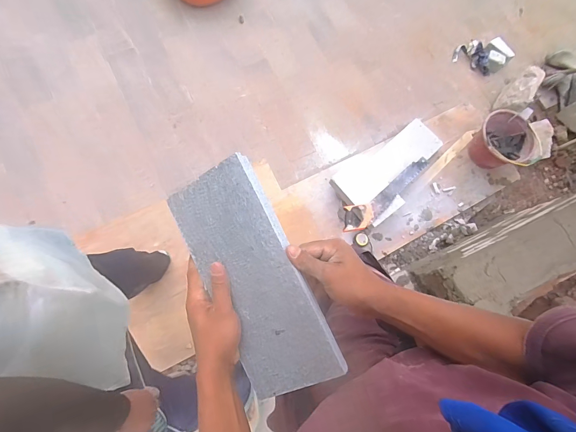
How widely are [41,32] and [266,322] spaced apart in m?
2.078

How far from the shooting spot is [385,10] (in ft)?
6.689

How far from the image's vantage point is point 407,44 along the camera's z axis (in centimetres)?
193.5

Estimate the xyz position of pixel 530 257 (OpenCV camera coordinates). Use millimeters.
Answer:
(761, 131, 990)

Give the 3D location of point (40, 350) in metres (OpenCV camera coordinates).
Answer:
(-0.383, 0.210, 0.533)

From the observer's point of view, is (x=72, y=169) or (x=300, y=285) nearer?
(x=300, y=285)

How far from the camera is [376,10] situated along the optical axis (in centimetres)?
203.1

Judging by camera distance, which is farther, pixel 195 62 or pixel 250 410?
pixel 195 62

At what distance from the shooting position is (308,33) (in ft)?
6.208

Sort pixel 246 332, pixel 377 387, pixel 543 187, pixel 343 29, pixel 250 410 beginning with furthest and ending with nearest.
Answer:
pixel 343 29 > pixel 543 187 > pixel 250 410 > pixel 246 332 > pixel 377 387

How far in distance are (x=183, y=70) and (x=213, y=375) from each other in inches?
67.32

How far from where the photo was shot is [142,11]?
182.6cm

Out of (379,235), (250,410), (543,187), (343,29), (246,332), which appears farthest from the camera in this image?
(343,29)

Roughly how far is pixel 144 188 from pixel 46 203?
0.412 meters

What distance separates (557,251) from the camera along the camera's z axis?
990 mm

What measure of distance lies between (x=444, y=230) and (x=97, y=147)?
5.625 feet

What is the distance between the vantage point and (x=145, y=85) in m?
1.691

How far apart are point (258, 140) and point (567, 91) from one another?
1838 mm

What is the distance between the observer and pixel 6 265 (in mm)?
562

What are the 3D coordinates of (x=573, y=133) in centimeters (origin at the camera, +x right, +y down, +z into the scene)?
(164.8, -47.3, 181.8)

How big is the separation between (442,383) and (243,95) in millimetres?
1637

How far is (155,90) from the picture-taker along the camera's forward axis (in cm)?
169.2

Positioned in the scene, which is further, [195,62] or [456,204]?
[195,62]
